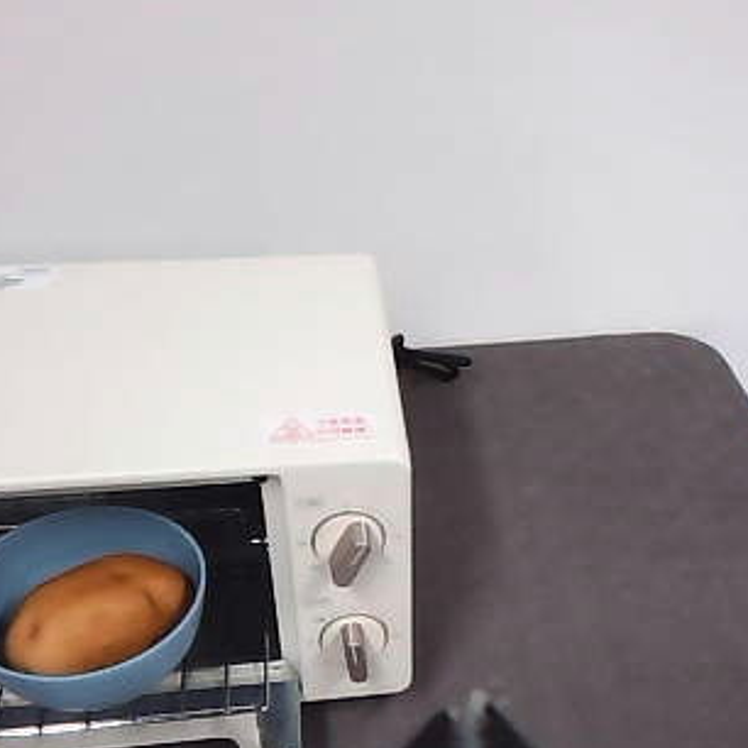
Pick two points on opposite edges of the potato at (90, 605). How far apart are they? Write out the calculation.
True size ≈ 5.5 cm
Opposite edges: (73, 567), (116, 663)
Apparent size = sqrt((116 - 73)^2 + (663 - 567)^2) = 105 px
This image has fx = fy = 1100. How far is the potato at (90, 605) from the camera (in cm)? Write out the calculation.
Depth = focal length * true size / apparent size = 1100 * 5.5 / 105 = 57.6 cm
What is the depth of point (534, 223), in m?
0.91
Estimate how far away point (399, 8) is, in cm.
77.4
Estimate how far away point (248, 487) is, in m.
0.64
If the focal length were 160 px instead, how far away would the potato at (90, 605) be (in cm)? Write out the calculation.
Depth = focal length * true size / apparent size = 160 * 5.5 / 105 = 8.4 cm
